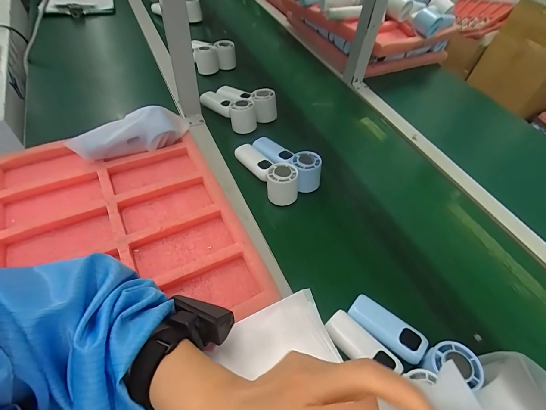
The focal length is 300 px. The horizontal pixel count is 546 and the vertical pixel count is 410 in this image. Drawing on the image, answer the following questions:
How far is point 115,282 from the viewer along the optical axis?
0.296 metres

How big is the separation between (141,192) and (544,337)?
0.699 m

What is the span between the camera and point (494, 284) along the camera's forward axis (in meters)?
0.532

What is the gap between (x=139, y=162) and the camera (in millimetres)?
521

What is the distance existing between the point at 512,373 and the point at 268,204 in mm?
411

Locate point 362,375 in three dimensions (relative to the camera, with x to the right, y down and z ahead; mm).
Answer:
(51, 97, 168)

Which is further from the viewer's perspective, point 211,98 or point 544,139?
point 544,139

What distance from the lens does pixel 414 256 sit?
60.2cm

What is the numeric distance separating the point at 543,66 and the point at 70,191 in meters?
2.378

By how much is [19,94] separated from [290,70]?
0.802 metres

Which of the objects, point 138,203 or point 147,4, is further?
point 147,4

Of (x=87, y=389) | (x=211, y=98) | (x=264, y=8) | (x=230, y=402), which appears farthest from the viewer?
(x=264, y=8)

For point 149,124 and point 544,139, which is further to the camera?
point 544,139

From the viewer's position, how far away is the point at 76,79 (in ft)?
3.044

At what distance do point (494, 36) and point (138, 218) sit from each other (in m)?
2.358

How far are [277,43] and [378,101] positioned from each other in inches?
21.66

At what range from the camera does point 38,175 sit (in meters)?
0.476

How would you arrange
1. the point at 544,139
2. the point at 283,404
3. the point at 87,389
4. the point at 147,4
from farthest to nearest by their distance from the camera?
the point at 544,139 > the point at 147,4 > the point at 87,389 > the point at 283,404

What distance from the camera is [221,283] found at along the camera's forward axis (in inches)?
15.98

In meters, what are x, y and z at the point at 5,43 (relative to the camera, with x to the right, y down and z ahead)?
(-0.631, -0.381, 0.697)

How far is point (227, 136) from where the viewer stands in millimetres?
653

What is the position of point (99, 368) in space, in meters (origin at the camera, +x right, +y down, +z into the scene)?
(-0.141, 0.133, 0.241)

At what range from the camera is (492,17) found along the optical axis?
1.902 metres
